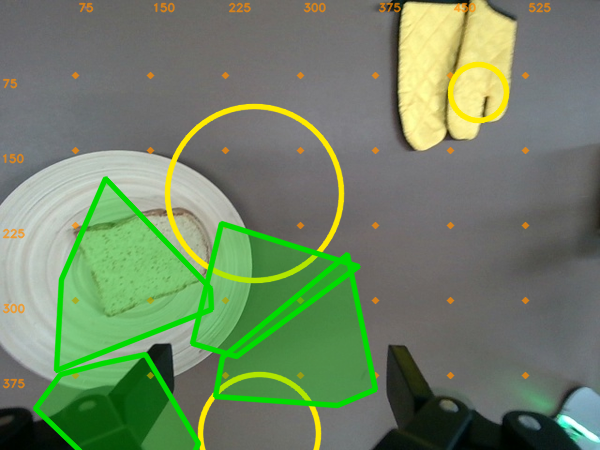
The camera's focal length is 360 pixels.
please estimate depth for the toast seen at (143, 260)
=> 45.3cm
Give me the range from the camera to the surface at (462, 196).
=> 68.6cm
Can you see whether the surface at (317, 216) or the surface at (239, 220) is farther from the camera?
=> The surface at (317, 216)
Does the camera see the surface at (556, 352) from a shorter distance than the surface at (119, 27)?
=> No
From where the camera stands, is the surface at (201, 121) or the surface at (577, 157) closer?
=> The surface at (201, 121)
